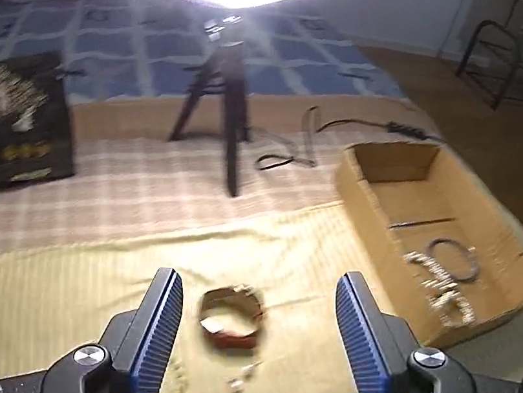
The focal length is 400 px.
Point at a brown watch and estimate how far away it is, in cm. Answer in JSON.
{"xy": [241, 297], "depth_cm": 35.3}
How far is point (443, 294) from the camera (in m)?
0.380
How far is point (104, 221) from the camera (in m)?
0.404
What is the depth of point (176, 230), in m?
0.416
